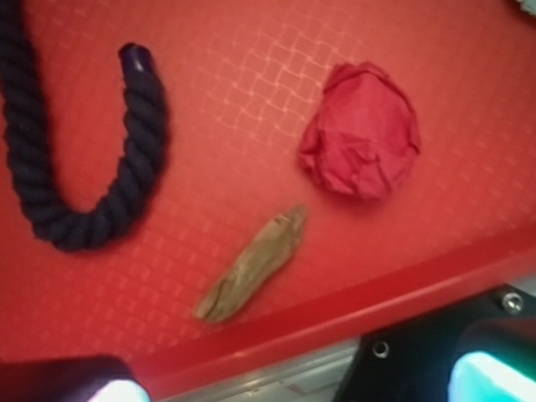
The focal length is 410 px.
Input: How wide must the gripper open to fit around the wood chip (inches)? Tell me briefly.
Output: Maybe 0.6 inches.
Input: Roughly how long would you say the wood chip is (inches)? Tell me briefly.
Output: around 2.5 inches
